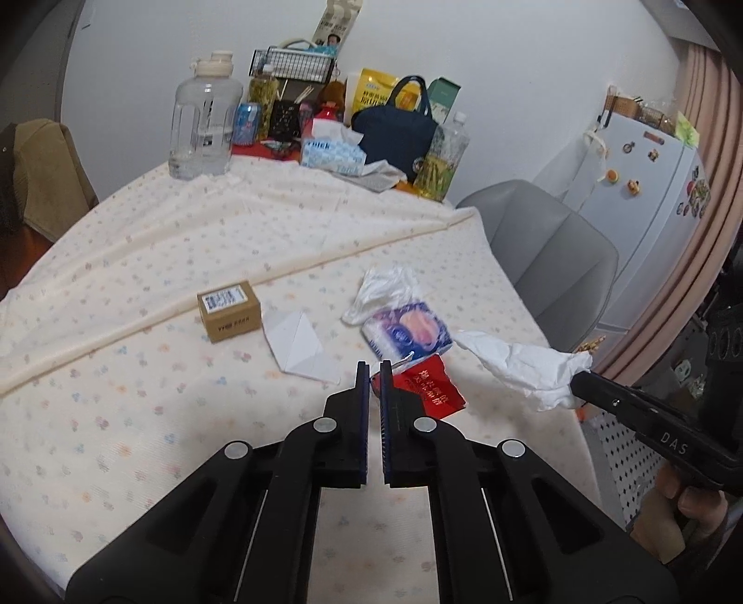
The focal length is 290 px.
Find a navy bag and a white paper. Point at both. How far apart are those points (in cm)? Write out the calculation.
Navy bag: pixel (398, 137), depth ≈ 62.5 cm
White paper: pixel (295, 344), depth ≈ 20.0 cm
Gap across the image ≈ 44.8 cm
Depth gap = 62.5 - 20.0 = 42.5 cm
Distance = √(gap across the image² + depth gap²) = √(44.8² + 42.5²) = 61.8 cm
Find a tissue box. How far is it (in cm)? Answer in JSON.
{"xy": [334, 156], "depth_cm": 54.3}
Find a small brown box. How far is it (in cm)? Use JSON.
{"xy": [231, 311], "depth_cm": 18.8}
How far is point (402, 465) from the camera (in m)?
0.07
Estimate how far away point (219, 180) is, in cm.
38.1
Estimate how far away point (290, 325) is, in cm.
20.8
